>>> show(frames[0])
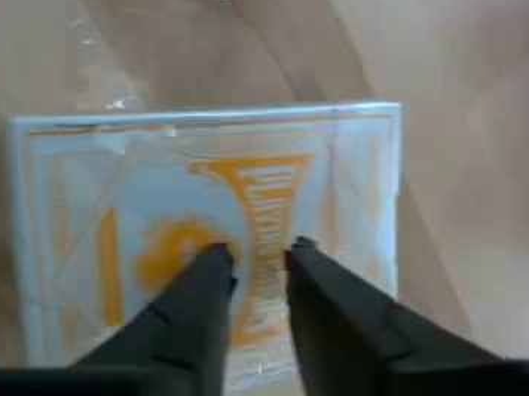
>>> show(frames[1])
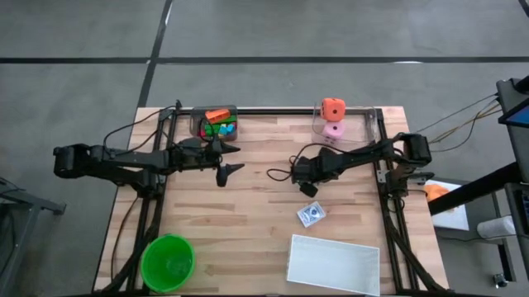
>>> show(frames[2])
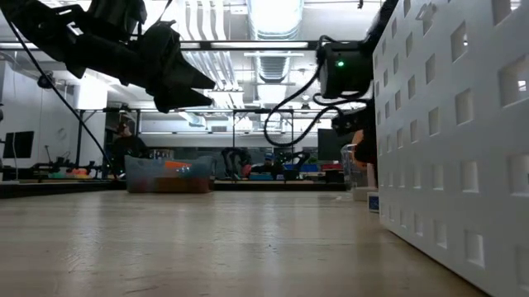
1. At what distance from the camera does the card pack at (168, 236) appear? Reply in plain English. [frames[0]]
It's roughly 0.10m from the lens.
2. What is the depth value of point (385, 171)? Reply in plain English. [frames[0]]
0.12m or so.
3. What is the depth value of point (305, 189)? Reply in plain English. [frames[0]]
Somewhere near 0.11m.
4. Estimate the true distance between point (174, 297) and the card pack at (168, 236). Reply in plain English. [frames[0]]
I get 0.02m.
